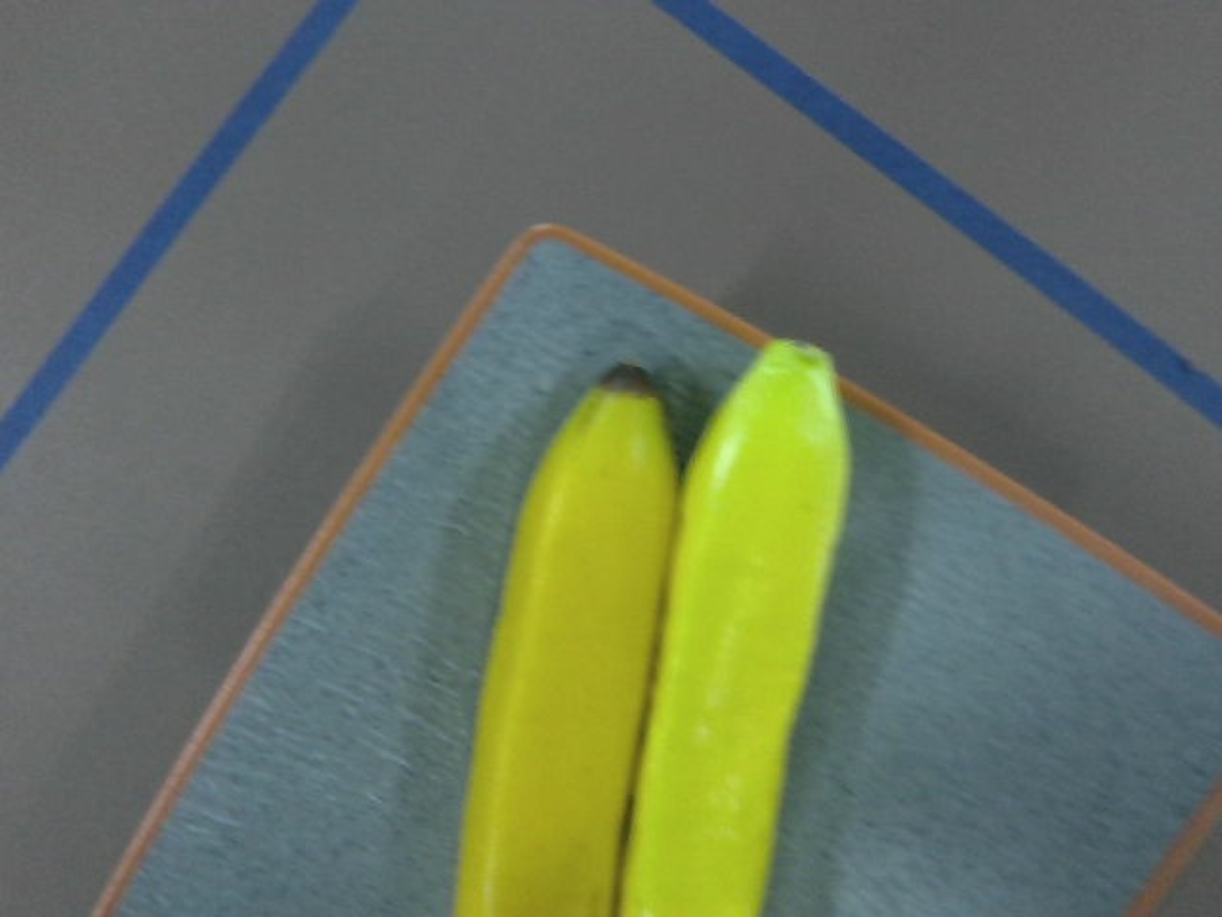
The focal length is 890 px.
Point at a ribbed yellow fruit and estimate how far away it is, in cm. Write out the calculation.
Pixel: (566, 682)
Opposite edges: (495, 633), (650, 657)
Size in pixels = sqrt((650 - 495)^2 + (657 - 633)^2) = 157 px
Physical size ≈ 3.7 cm
Depth = focal length * physical size / size in pixels = 890 * 3.7 / 157 = 21.0 cm
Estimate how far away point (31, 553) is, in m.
0.26
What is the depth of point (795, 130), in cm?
26.1
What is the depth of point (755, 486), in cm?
20.0
